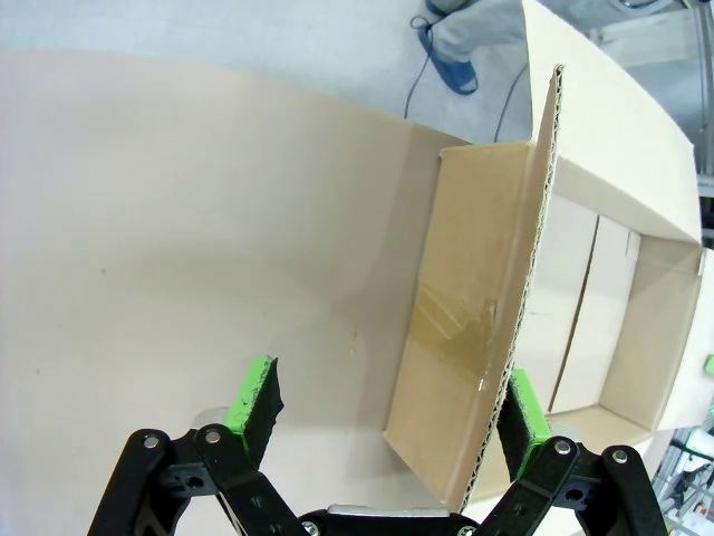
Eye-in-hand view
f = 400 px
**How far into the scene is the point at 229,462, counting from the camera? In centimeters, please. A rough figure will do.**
9 cm

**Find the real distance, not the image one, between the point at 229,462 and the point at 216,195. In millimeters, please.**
208 mm

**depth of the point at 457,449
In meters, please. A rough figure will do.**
0.25 m

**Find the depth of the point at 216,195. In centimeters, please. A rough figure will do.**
26 cm

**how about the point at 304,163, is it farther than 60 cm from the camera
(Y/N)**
N

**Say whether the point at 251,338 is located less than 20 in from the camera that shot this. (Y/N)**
Y

